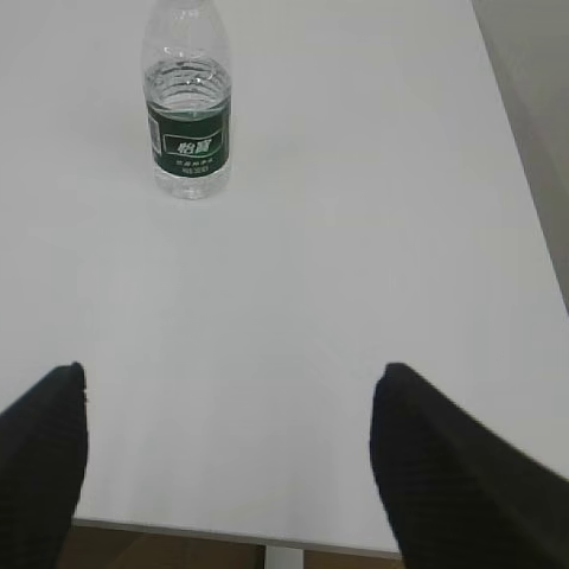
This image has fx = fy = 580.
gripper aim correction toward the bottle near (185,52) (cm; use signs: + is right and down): [-2.0, -4.1]
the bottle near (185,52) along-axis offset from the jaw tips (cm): 29.9
